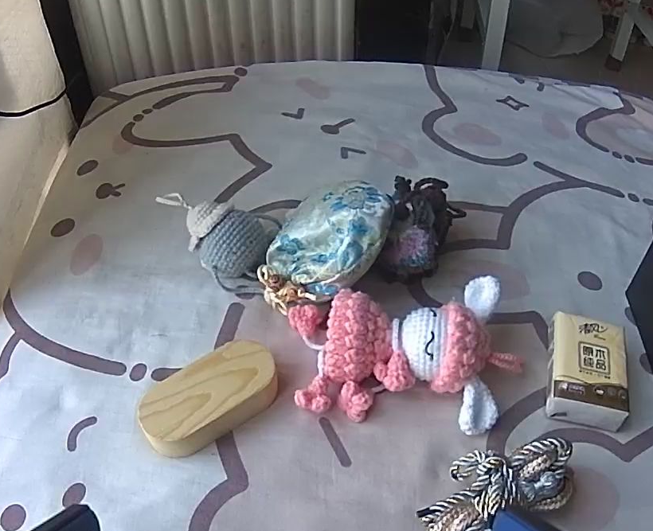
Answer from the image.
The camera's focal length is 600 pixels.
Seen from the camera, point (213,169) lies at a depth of 0.55 m.
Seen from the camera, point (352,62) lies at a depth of 0.68 m.
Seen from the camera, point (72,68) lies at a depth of 0.68 m.
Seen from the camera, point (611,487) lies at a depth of 0.32 m.
